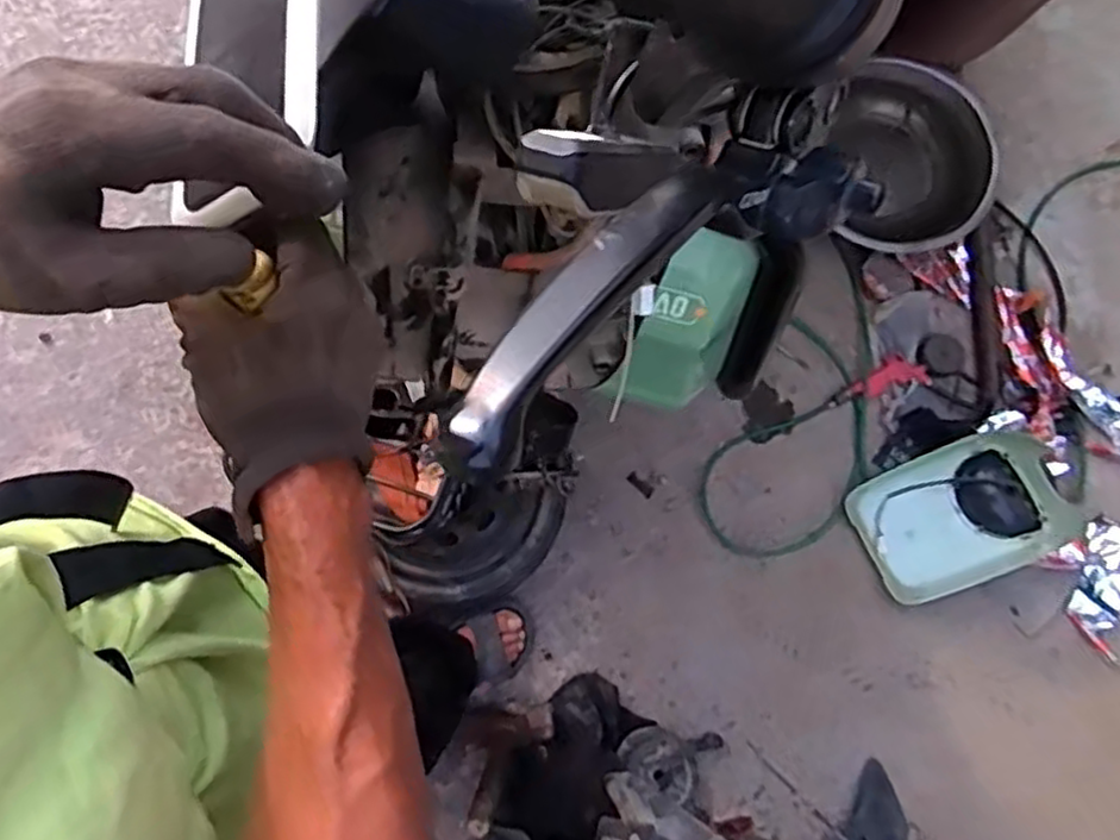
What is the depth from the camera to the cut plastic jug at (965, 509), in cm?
130.0
